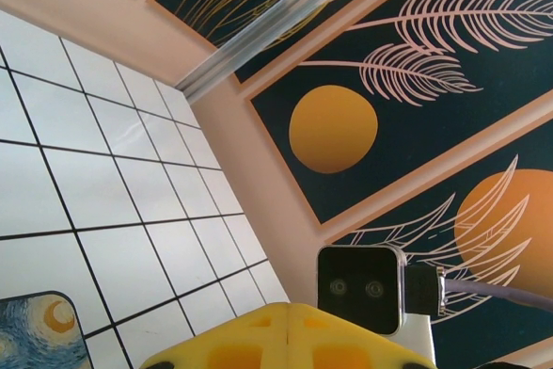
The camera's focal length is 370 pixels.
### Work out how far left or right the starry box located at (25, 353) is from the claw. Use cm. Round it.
left 14 centimetres

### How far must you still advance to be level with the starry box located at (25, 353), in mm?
approximately 69 millimetres

